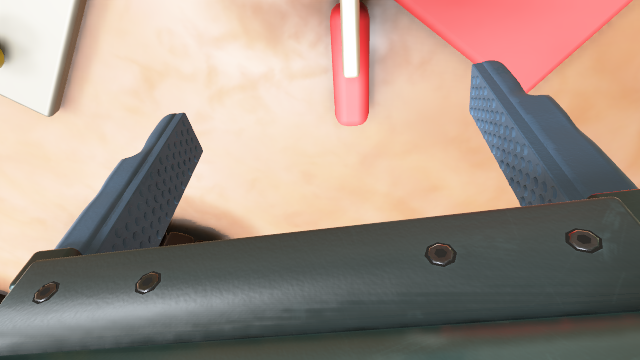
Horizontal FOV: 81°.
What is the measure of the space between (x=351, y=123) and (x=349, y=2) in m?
0.074

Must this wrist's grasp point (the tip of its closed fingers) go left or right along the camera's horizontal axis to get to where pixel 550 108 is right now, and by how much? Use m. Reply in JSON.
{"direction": "right", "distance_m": 0.062}

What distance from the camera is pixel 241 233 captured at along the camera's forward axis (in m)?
0.343

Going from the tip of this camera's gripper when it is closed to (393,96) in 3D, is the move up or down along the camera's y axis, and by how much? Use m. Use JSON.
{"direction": "up", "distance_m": 0.028}

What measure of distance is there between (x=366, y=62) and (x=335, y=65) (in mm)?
18

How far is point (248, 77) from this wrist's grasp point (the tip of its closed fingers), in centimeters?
11.5

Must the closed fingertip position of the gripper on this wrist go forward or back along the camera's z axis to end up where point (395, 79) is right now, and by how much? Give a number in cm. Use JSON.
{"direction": "forward", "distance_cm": 9.4}

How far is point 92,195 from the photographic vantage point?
0.319m

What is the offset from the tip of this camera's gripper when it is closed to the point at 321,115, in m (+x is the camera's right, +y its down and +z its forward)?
(-0.001, -0.018, 0.112)

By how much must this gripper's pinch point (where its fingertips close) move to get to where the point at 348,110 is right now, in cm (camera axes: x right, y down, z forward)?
(1.6, -1.6, 8.5)

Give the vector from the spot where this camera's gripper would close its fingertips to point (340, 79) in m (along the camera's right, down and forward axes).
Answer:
(0.010, -0.032, 0.073)

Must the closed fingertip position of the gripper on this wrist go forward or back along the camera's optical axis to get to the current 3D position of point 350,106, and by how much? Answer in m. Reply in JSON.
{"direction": "forward", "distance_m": 0.083}

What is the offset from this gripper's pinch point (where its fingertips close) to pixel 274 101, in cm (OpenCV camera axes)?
(-3.3, -2.6, 10.7)

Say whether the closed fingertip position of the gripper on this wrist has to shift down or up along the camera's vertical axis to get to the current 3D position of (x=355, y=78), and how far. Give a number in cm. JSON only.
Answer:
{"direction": "up", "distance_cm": 3.2}

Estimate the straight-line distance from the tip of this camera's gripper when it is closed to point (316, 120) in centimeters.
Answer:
11.6

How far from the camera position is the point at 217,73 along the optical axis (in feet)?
0.806

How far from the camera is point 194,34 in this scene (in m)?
0.230

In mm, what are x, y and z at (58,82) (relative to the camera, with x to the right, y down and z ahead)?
(-167, -62, 240)

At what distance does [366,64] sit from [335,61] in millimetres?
18

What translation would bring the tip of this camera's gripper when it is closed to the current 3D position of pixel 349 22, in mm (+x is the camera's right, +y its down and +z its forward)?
(13, -55, 46)
